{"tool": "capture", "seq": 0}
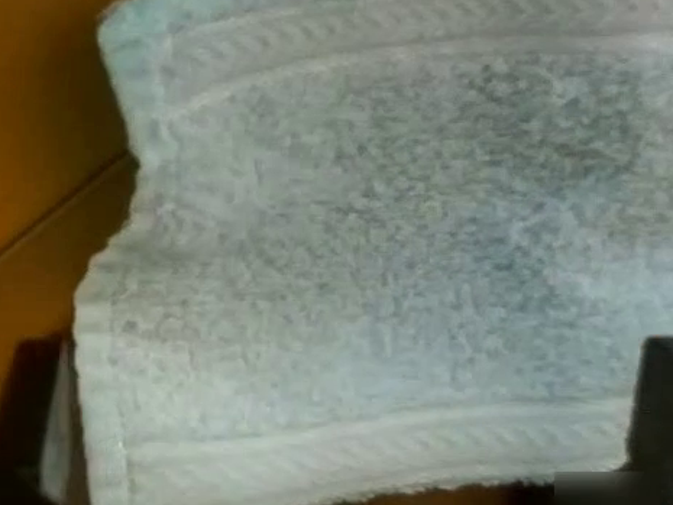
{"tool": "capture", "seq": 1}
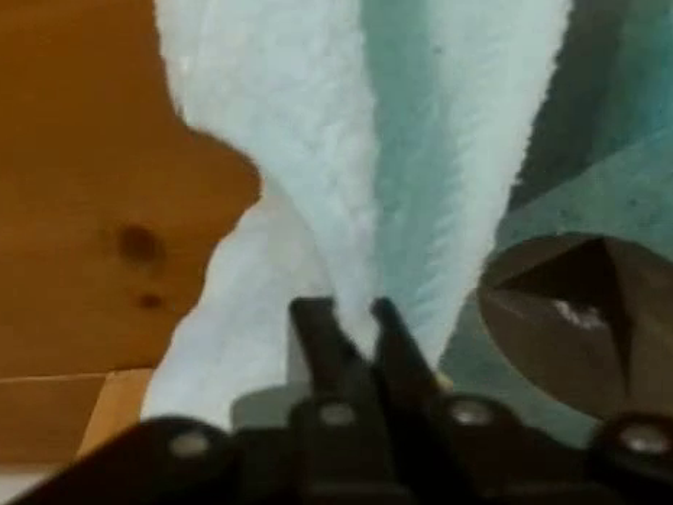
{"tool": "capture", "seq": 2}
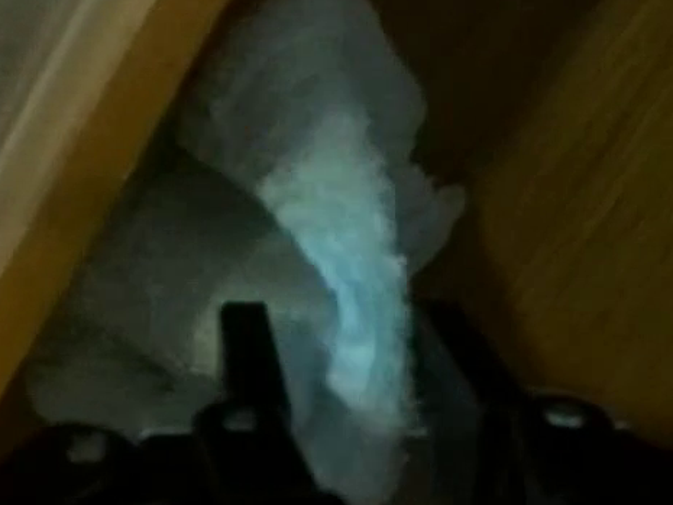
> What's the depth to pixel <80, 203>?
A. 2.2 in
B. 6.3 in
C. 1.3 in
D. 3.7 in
B
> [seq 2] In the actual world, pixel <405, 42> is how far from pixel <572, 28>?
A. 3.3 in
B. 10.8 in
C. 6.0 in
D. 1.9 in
D
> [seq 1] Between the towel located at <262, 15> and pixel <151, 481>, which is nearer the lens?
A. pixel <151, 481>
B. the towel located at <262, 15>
A
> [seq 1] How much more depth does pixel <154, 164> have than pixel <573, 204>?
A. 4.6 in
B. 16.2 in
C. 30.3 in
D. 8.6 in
D
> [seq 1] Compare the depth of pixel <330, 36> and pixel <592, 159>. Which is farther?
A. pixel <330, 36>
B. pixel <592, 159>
B
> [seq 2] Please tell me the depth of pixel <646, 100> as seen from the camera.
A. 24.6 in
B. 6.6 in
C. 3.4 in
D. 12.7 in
D
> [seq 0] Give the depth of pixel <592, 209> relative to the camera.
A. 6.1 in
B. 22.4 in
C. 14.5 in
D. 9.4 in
D
